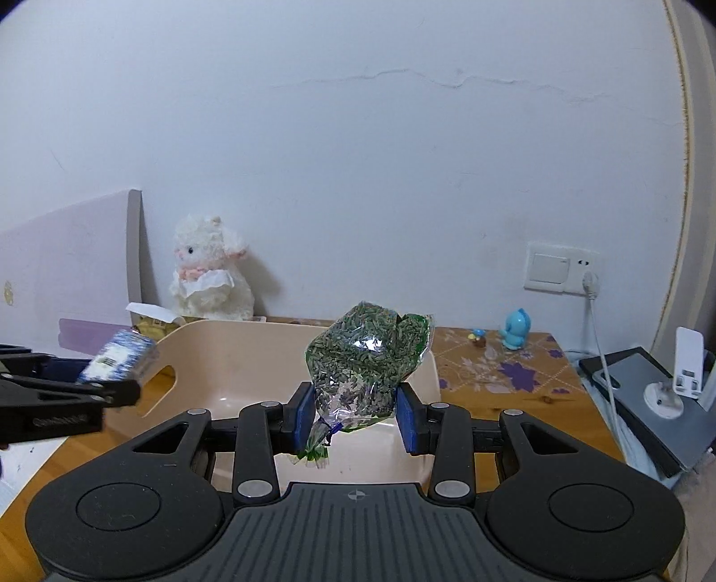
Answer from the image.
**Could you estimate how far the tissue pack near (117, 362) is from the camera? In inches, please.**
7.9 inches

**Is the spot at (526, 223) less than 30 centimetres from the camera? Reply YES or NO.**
NO

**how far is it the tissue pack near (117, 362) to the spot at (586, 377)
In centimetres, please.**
71.6 centimetres

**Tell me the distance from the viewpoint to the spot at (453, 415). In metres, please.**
0.092 metres

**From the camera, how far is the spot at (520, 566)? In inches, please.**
1.4 inches

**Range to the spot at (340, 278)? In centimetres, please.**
63.1 centimetres

